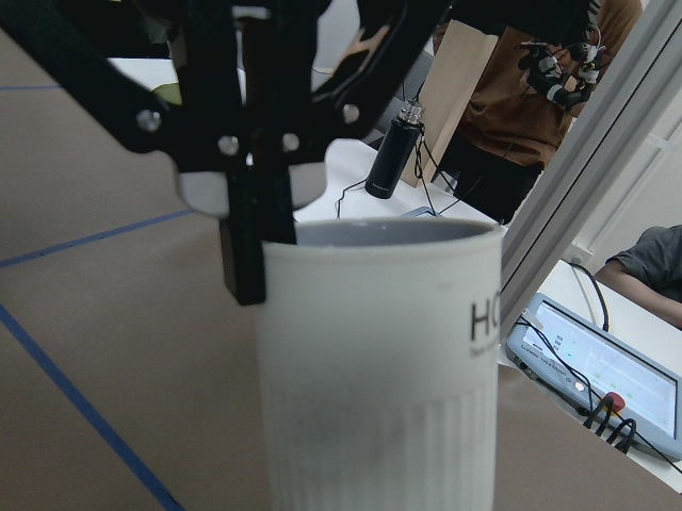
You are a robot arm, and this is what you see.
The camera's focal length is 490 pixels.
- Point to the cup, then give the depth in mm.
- (384, 374), 150 mm
